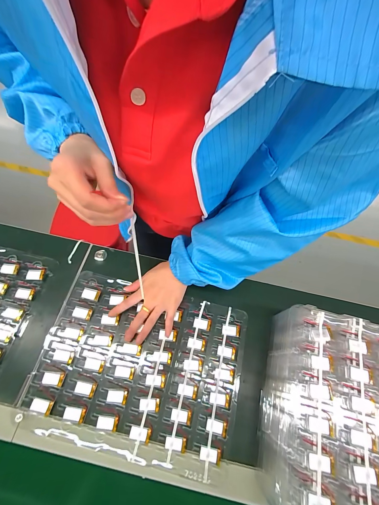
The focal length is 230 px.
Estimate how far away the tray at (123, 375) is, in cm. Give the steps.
Edge pixels: (43, 342), (238, 396)
Real size ≈ 34.4 cm
Size in the image = √((238 - 43)² + (396 - 342)²) = 202 px
Distance from the camera = focal length × real size / size in the image = 230 × 34.4 / 202 = 39.2 cm
